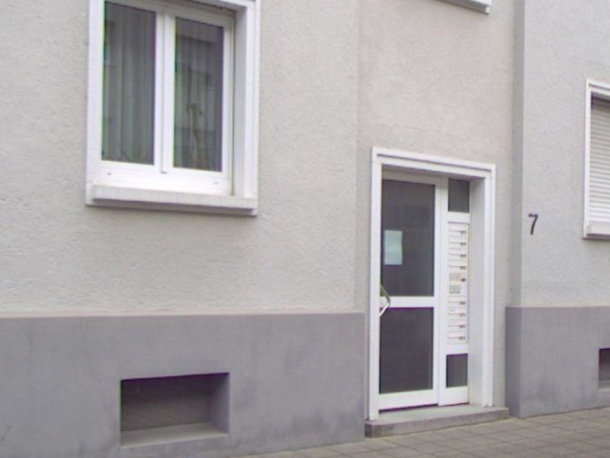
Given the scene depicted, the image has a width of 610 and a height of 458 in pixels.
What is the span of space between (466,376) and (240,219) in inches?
121

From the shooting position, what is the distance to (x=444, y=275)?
823 cm

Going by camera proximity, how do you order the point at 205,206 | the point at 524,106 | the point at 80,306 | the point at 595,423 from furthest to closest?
1. the point at 524,106
2. the point at 595,423
3. the point at 205,206
4. the point at 80,306

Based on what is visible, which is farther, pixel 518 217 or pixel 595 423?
pixel 518 217

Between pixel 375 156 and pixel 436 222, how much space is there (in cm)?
107

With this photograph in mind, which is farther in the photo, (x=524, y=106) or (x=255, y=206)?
(x=524, y=106)

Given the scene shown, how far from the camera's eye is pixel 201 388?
656 centimetres

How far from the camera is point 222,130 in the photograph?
6783 millimetres

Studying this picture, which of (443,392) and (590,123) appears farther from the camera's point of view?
(590,123)

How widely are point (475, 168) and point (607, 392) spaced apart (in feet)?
9.21

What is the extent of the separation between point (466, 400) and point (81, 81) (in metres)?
4.61

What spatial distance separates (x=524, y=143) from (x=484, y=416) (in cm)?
258

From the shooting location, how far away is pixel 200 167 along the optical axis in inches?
269

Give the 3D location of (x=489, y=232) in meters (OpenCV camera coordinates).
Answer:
(1.79, 0.03, 8.37)

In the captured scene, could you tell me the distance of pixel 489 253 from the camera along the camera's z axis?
8347mm

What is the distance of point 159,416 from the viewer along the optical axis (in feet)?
21.0

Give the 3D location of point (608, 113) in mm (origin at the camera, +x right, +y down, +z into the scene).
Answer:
(3361, -1228, 9517)

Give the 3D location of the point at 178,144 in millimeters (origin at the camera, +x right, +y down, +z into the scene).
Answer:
(-945, -611, 6850)

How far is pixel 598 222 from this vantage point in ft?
30.1

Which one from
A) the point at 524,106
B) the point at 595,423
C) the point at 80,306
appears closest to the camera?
the point at 80,306

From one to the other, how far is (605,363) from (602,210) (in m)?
1.63

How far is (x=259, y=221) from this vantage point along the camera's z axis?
676 cm

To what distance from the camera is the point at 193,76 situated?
699 cm
